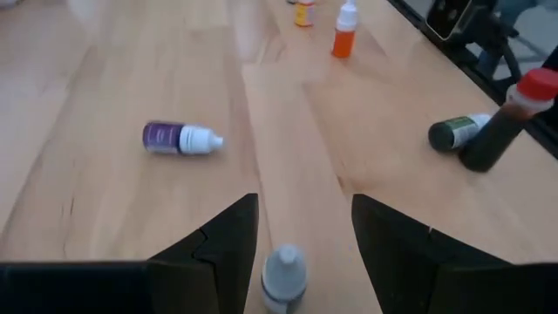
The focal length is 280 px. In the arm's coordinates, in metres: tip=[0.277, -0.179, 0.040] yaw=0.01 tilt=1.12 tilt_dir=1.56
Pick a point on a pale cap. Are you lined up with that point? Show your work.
Pale cap: at (283, 274)
Spot straight below the gripper: (295, 264)
Gap right in the picture ≈ -0.008 m
Gap up in the picture ≈ -0.020 m
Picture right, in the arm's axes = (cos(yaw), sin(yaw)) = (cos(0.01), sin(0.01)) = (1.000, 0.010)
Picture up, in the arm's axes = (-sin(yaw), cos(yaw)) = (-0.010, 1.000)
Move = gap right × picture right + gap up × picture up = -0.008 × (1.000, 0.010) + (-0.020) × (-0.010, 1.000) = (-0.008, -0.020) m
Target = tip + move = (0.277, -0.179) + (-0.008, -0.020) = (0.269, -0.199) m
Distance to move = √((-0.008)² + (-0.020)²) = 0.022 m
Lined up (within 0.02 m)? 0.022 ≥ 0.02, so no
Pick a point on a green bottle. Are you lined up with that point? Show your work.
Green bottle: at (458, 132)
Spot straight below the gripper: (295, 264)
Gap right in the picture ≈ 0.105 m
Gap up in the picture ≈ 0.077 m
Picture right, in the arm's axes = (cos(yaw), sin(yaw)) = (cos(0.01), sin(0.01)) = (1.000, 0.010)
Picture up, in the arm's axes = (-sin(yaw), cos(yaw)) = (-0.010, 1.000)
Move = gap right × picture right + gap up × picture up = 0.105 × (1.000, 0.010) + 0.077 × (-0.010, 1.000) = (0.104, 0.078) m
Target = tip + move = (0.277, -0.179) + (0.104, 0.078) = (0.381, -0.101) m
Distance to move = √(0.104² + 0.078²) = 0.130 m
Lined up (within 0.02 m)? 0.130 ≥ 0.02, so no
